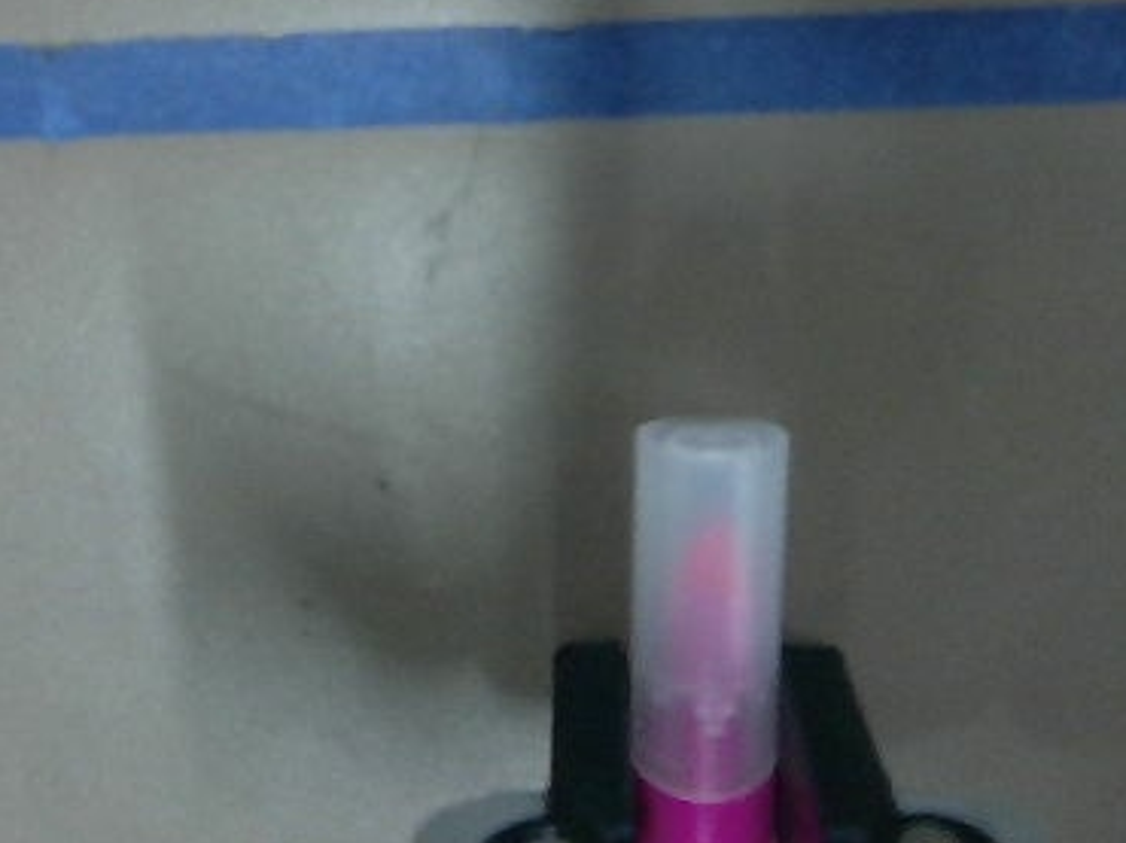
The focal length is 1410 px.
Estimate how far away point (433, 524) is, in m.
0.160
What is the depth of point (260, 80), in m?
0.151
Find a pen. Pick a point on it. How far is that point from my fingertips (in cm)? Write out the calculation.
Where the fingertips would meet: at (692, 732), depth: about 16.0 cm
Pen: at (707, 588), depth: about 14.7 cm
Forward = object depth - fingertip depth = 14.7 - 16.0 = -1.3 cm
Right of the fingertips: about 0.1 cm
Down from the fingertips: about -2.0 cm
Total distance = sqrt(forward^2 + right^2 + down^2) = sqrt((-1.3)^2 + 0.1^2 + (-2.0)^2) = 2.4 cm
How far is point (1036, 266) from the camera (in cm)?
15.3
